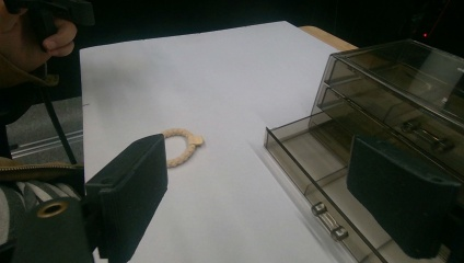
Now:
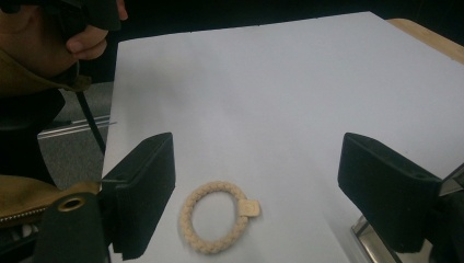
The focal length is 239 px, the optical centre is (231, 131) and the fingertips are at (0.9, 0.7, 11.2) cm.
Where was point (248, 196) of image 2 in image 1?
[194, 134]
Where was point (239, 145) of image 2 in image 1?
[187, 108]
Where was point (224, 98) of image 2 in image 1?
[174, 83]
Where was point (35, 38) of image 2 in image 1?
[18, 38]
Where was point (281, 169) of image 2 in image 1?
[218, 119]
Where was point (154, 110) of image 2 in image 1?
[119, 94]
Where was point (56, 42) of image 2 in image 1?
[31, 43]
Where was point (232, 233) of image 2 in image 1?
[185, 153]
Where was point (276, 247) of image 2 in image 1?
[214, 159]
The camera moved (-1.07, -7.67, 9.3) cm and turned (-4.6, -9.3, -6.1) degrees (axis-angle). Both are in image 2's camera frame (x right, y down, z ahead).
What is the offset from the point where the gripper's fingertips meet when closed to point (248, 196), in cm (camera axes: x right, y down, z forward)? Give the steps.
In image 1: (194, 134)
Lens distortion: small
With the camera's turn undone = (194, 134) rotated by (4.6, 9.3, 6.1) degrees = (234, 113)
Disparity in y = 113 − 196 = -83 px
Pixels from centre = 113 − 131 = -18 px
Depth = (focal length × move down − pixels from centre × move ahead) ÷ disparity = (239 × (-7.67) − (-18) × 9.3) ÷ (-83) = (-1833.13 − (-167.4)) ÷ (-83) = -1665.73 ÷ (-83) = 20.1 cm
Right of the camera = (x − centre x) × depth ÷ focal length = (248 − 231) × 20.1 ÷ 239 = 1.4 cm
Down from the camera = (y − centre y) × depth ÷ focal length = (196 − 131) × 20.1 ÷ 239 = 5.5 cm
From the fingertips = (right, down, depth) − fingertips = (1.4, 5.5, 20.1) − (0.9, 0.7, 11.2) = (0.5, 4.8, 8.9) cm
Between the fingers? no
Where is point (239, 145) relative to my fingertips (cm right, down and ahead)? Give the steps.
In image 1: (187, 108)
Lens distortion: small
With the camera's turn undone = (187, 108) rotated by (4.6, 9.3, 6.1) degrees = (230, 86)
Disparity in y = 86 − 145 = -59 px
Pixels from centre = 86 − 131 = -45 px
Depth = (focal length × move down − pixels from centre × move ahead) ÷ disparity = (239 × (-7.67) − (-45) × 9.3) ÷ (-59) = (-1833.13 − (-418.5)) ÷ (-59) = -1414.63 ÷ (-59) = 24.0 cm
Right of the camera = (x − centre x) × depth ÷ focal length = (239 − 231) × 24.0 ÷ 239 = 0.8 cm
Down from the camera = (y − centre y) × depth ÷ focal length = (145 − 131) × 24.0 ÷ 239 = 1.4 cm
From the fingertips = (right, down, depth) − fingertips = (0.8, 1.4, 24.0) − (0.9, 0.7, 11.2) = (-0.1, 0.7, 12.8) cm
Between the fingers? no
